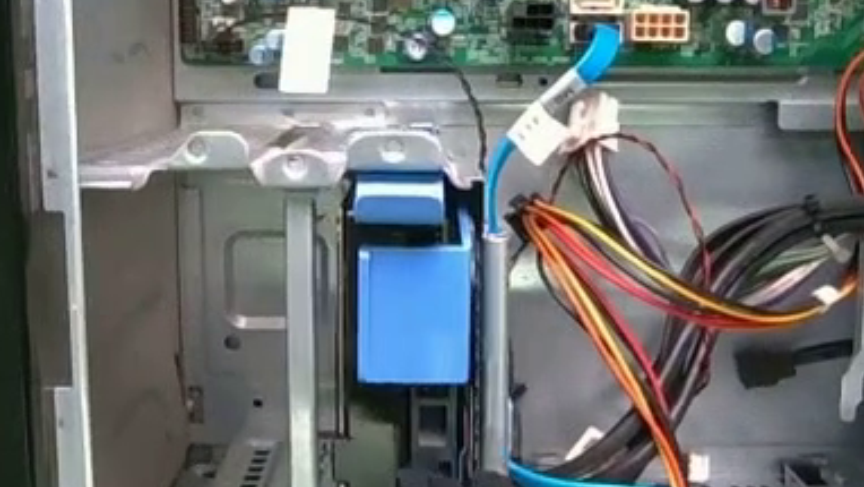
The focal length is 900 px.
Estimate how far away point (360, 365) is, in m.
0.168
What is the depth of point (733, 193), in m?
0.317
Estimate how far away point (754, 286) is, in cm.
28.2
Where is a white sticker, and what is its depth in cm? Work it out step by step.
Location: (304, 73)
Endpoints: (302, 94), (311, 8)
Apparent size = √((311 − 302)² + (94 − 8)²) = 86 px
Real size ≈ 2.5 cm
Distance = focal length × real size ÷ apparent size = 900 × 2.5 ÷ 86 = 26.2 cm
